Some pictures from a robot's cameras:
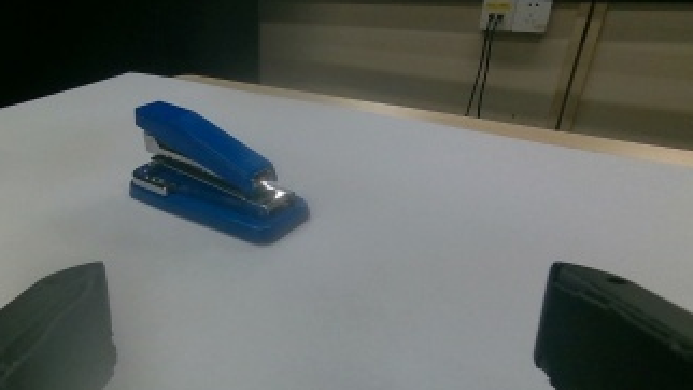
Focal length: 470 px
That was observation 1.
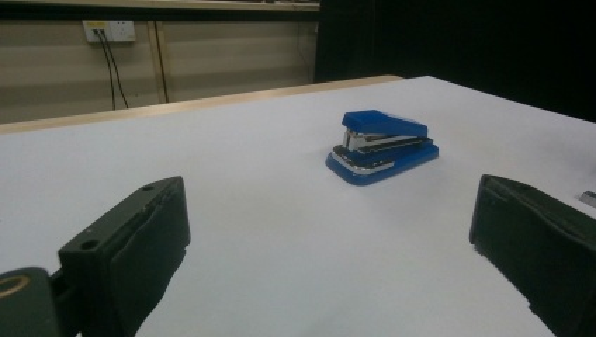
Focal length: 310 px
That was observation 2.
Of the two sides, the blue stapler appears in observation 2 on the right.
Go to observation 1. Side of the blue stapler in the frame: left.
